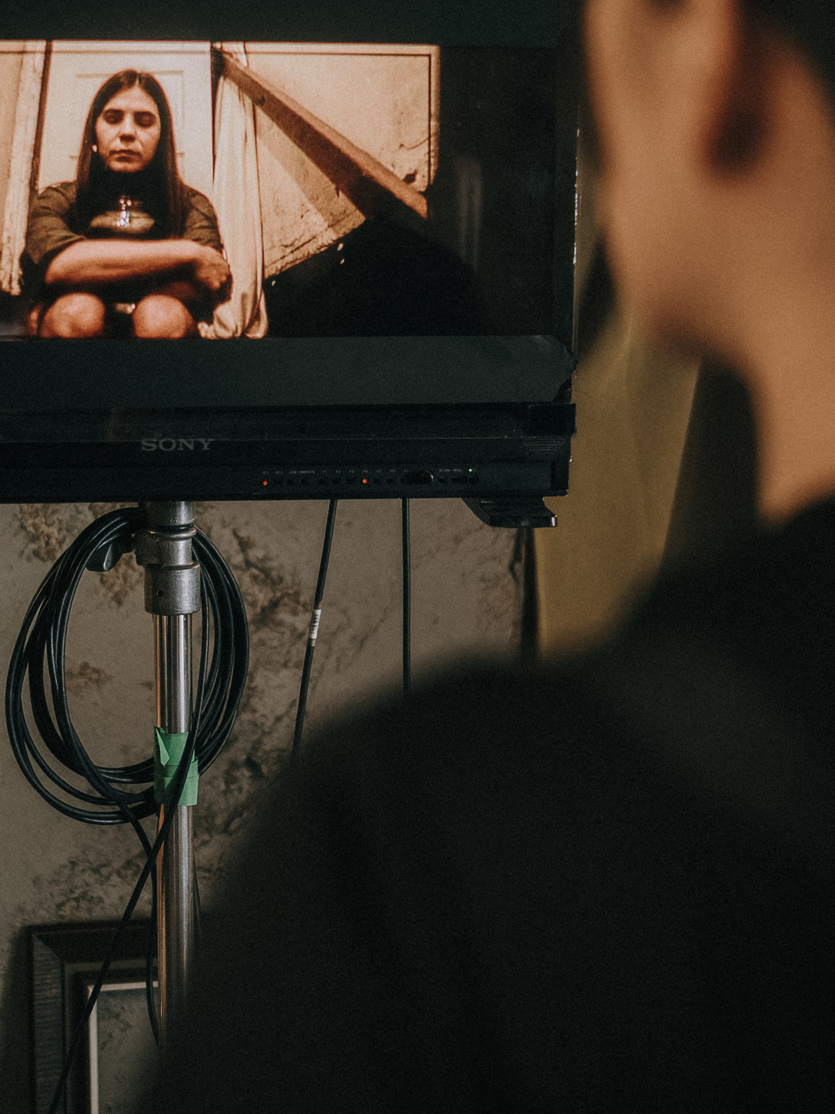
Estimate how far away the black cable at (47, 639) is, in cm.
153.0
